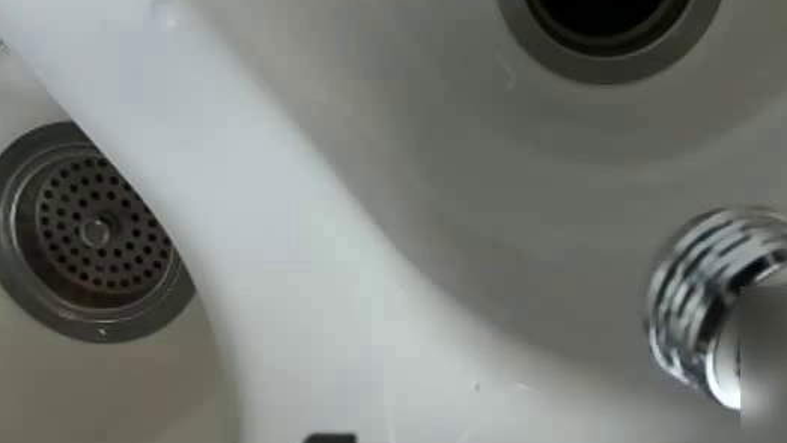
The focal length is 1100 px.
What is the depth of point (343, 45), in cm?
51.4
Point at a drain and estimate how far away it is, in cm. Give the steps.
Pixel: (80, 253)
Edge pixels: (2, 155), (145, 334)
Apparent size = sqrt((145 - 2)**2 + (334 - 155)**2) = 229 px
Actual size ~ 11.2 cm
Depth = focal length * actual size / apparent size = 1100 * 11.2 / 229 = 53.8 cm
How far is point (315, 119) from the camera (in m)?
0.35
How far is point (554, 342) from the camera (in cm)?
36.4
